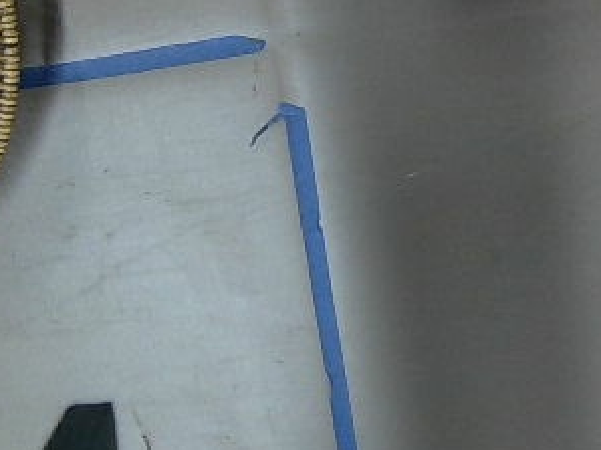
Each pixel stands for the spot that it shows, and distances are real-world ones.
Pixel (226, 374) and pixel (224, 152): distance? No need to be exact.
113 mm
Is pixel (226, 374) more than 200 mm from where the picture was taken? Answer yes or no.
yes
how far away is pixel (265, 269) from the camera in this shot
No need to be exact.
463 mm
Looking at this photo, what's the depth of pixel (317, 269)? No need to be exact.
462 mm
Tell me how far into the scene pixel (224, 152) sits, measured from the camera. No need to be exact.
448 mm
